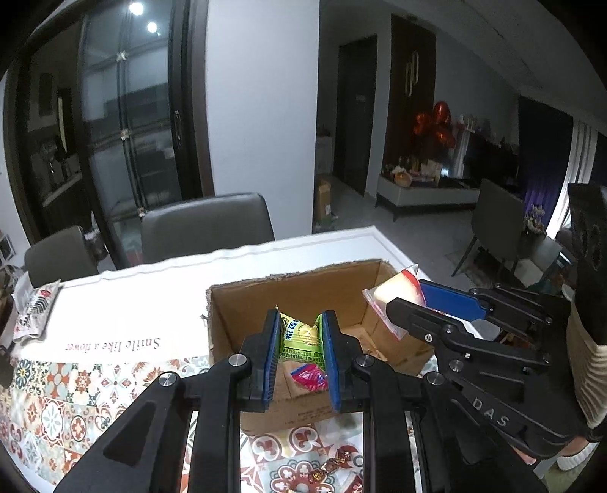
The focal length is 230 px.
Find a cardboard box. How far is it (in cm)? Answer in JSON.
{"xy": [323, 187], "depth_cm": 144.5}
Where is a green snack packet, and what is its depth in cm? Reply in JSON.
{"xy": [300, 339], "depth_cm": 11.3}
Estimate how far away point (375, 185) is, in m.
2.530
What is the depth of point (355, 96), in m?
2.405
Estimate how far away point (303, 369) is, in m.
0.299
